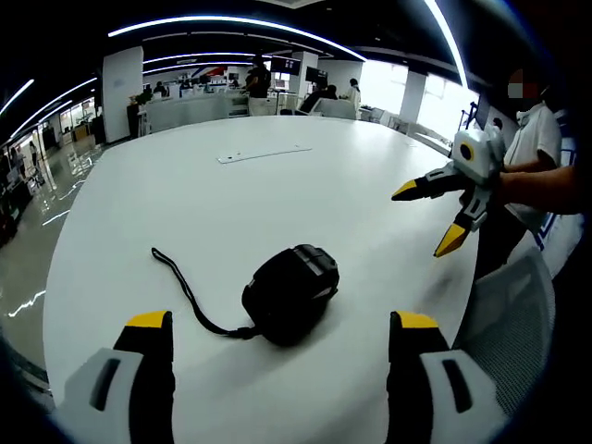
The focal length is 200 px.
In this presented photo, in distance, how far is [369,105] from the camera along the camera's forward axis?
494.2 centimetres

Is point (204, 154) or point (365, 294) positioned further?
point (204, 154)

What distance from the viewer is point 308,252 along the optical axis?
15.2 centimetres

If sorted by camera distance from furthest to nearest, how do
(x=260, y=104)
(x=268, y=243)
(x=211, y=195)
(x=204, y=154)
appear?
1. (x=260, y=104)
2. (x=204, y=154)
3. (x=211, y=195)
4. (x=268, y=243)

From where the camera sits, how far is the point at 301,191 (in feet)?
1.25

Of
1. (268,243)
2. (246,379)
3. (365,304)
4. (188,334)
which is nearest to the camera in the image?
(246,379)

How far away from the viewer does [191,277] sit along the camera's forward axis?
207 mm

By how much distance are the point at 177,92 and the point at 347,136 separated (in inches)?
209.35

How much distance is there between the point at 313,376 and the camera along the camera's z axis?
5.55 inches

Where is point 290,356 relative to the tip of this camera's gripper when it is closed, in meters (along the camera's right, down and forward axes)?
(-0.004, 0.067, 0.040)

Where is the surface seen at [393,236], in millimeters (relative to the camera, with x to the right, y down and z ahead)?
(179, 20, 310)

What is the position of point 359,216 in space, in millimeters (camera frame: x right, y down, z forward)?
(123, -14, 339)

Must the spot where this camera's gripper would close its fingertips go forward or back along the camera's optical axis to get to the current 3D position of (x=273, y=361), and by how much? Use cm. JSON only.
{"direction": "forward", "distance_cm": 3.5}

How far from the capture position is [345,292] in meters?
0.22

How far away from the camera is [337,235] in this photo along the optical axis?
29.5cm

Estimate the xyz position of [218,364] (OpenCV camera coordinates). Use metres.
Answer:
(-0.067, 0.130, 0.138)

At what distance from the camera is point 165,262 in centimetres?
21.1

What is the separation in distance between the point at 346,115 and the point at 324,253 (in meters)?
1.73

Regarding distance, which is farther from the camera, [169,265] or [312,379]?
[169,265]

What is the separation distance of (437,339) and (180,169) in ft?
1.71

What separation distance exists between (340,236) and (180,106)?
3.431 ft

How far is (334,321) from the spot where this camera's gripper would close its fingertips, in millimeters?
96

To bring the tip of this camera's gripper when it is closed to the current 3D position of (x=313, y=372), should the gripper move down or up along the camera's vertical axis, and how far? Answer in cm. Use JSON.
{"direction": "down", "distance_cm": 8.0}

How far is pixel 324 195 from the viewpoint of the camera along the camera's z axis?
380 mm

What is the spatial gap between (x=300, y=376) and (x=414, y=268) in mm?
229

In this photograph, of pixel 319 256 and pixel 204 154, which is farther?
pixel 204 154

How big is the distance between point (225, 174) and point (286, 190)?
14.4cm
